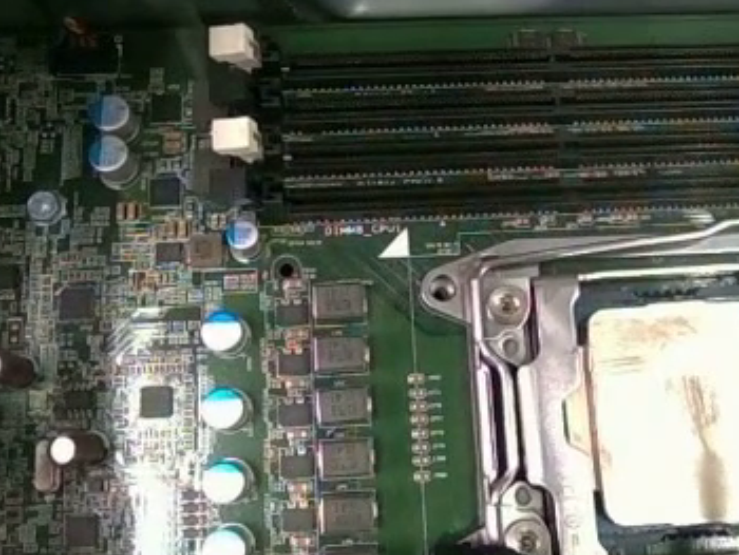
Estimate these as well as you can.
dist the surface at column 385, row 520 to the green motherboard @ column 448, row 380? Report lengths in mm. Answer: 30
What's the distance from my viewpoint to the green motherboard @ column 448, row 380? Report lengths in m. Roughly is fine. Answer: 0.17
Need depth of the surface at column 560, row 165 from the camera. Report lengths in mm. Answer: 180
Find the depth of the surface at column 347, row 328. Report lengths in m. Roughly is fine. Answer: 0.17
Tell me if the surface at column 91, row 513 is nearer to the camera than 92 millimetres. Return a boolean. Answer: false
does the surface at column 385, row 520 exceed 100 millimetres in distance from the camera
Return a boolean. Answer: true
